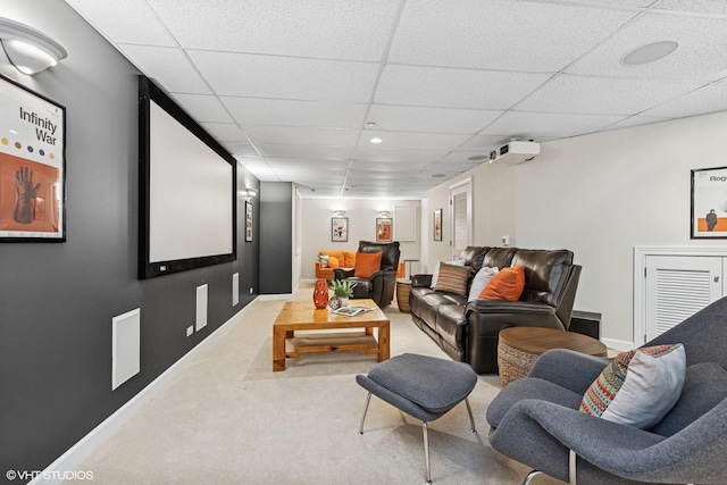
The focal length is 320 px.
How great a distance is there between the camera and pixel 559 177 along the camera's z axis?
3764 millimetres

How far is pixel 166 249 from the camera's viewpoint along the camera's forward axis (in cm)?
251

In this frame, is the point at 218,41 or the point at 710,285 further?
the point at 710,285

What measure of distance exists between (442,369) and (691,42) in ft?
7.94

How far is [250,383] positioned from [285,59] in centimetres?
245

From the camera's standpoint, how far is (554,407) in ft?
3.69

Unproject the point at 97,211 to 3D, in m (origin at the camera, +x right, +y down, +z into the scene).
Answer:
(-1.54, -0.18, 1.83)

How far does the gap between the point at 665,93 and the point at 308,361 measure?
381 centimetres

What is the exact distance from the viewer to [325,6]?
1.58 meters

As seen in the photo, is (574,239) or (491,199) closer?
(574,239)

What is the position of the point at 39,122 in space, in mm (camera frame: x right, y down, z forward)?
(-1456, -541, 1422)

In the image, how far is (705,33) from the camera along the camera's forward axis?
178cm

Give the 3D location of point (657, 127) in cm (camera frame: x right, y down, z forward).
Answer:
(296, -116, 320)

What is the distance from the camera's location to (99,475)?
1587 mm

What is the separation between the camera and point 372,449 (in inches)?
70.3

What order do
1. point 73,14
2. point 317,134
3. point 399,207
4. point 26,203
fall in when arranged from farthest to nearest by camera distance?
point 399,207 → point 317,134 → point 73,14 → point 26,203

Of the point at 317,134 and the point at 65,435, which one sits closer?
the point at 65,435

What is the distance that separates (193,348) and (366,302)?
71.7 inches

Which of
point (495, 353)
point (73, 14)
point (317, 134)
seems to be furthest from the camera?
point (317, 134)

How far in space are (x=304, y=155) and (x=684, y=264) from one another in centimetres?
431

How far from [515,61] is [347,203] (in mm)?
7096

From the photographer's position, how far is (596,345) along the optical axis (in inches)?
85.8

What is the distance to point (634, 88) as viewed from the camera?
2.44 metres
